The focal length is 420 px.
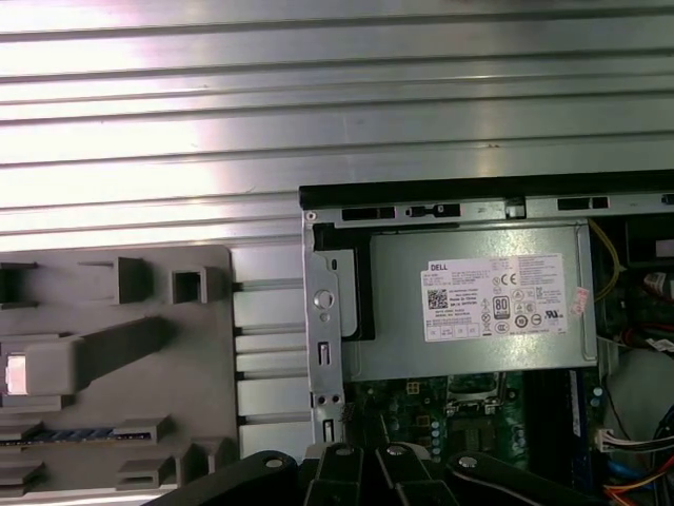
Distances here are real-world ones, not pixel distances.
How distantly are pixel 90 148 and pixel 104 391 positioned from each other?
0.220 meters

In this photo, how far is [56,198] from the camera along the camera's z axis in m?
0.377

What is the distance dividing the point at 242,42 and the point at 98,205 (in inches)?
7.86

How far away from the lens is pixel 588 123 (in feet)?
1.269

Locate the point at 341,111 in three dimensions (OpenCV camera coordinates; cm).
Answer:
(0.6, -13.6, 38.4)

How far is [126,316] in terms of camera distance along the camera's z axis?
1.207 ft

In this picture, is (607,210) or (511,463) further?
(511,463)

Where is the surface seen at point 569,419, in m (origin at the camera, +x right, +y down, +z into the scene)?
(0.197, 0.135, 0.349)

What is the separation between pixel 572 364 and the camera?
0.222 meters

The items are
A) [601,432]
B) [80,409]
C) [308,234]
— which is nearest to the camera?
[308,234]

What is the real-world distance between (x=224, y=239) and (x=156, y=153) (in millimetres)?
102

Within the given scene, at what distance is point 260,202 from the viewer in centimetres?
38.0

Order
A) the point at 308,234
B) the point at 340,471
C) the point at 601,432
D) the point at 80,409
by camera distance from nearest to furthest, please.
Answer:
the point at 340,471 → the point at 308,234 → the point at 601,432 → the point at 80,409

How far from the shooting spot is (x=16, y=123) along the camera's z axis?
14.93 inches

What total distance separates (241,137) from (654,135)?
38.5cm

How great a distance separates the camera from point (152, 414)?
1.199 feet

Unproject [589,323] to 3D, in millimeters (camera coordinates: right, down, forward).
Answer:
(136, 35, 222)

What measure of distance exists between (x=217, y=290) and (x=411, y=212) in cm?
20.9

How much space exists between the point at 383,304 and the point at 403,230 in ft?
0.132

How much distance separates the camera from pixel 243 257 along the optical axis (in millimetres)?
378

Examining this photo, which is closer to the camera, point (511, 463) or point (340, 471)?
point (340, 471)

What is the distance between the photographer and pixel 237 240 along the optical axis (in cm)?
37.8

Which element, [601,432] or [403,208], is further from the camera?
[601,432]
